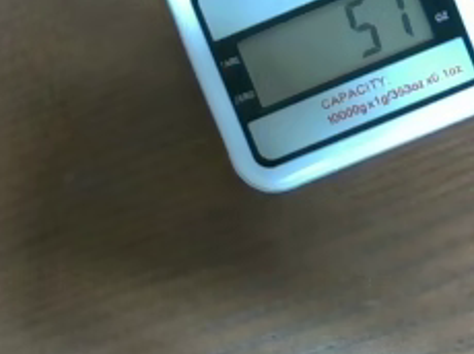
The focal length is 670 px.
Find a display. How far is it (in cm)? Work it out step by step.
Location: (367, 25)
Edges: (250, 74), (422, 5)
Span in pixels = √((422 − 250)² + (74 − 5)²) = 185 px
Actual span ≈ 5.1 cm
Depth = focal length × actual span ÷ span in pixels = 670 × 5.1 ÷ 185 = 18.5 cm
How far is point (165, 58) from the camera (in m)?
0.204
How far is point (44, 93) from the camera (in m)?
0.206
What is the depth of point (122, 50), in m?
0.205
